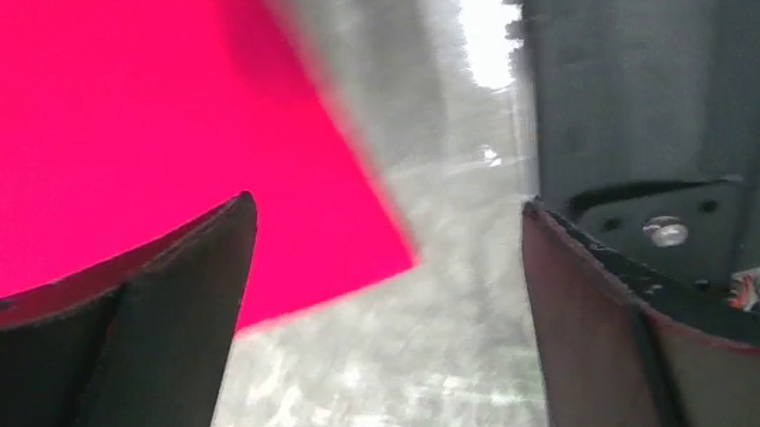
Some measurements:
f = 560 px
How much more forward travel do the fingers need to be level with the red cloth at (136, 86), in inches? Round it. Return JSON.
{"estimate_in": 2}
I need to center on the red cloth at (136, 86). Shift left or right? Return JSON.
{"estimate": "left"}
